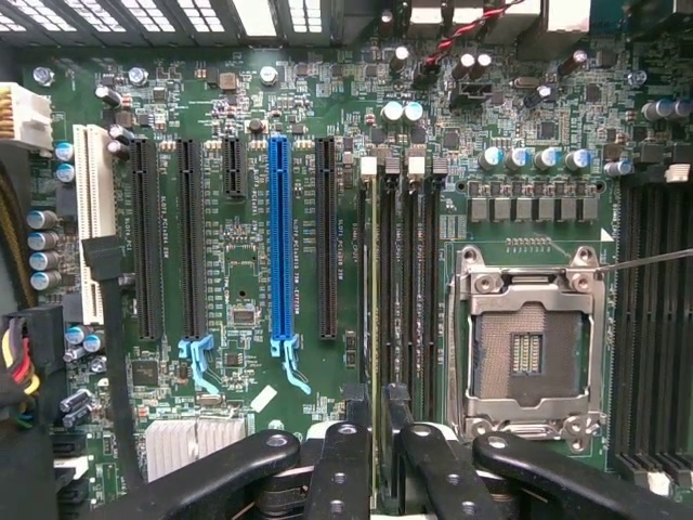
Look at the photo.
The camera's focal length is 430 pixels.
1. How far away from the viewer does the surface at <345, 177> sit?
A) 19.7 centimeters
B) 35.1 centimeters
A
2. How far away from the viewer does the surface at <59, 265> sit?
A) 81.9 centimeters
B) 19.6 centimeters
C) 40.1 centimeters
B
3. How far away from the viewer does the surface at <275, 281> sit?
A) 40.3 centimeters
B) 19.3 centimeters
B
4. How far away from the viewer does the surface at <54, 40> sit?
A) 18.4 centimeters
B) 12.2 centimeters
A
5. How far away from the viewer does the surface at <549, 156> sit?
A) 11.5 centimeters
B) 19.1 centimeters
B
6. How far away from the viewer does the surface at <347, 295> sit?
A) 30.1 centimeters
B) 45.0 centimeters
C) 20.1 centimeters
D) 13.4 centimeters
C
